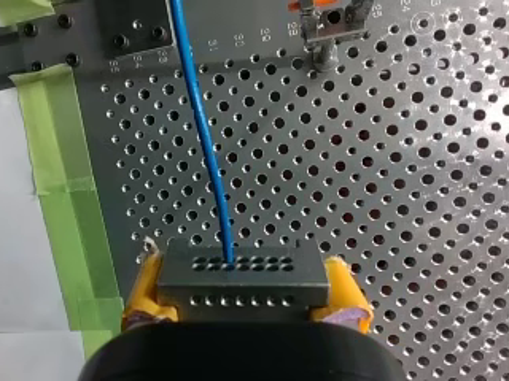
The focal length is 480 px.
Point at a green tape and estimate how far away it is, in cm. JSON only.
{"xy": [46, 91], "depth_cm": 38.6}
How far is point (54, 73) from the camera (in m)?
0.382
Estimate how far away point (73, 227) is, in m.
0.400
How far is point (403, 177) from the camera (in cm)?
35.6
